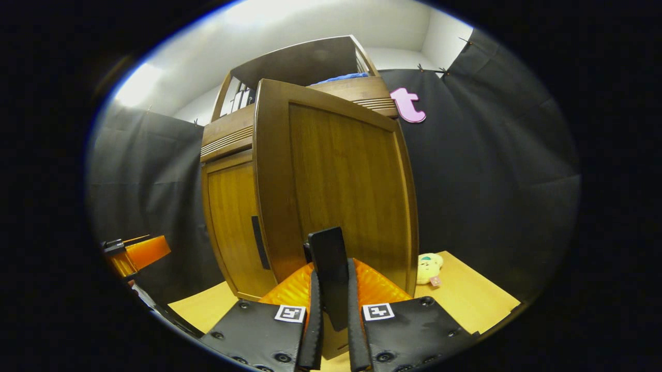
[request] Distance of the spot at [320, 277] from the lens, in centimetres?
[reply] approx. 10.3 cm
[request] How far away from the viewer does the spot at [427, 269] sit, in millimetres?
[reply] approx. 476 mm
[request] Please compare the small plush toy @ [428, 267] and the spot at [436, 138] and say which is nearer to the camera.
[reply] the small plush toy @ [428, 267]
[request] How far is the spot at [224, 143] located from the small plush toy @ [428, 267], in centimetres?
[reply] approx. 79.8 cm
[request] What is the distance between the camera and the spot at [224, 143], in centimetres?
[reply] approx. 33.1 cm
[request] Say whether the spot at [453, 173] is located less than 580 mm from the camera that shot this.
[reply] no
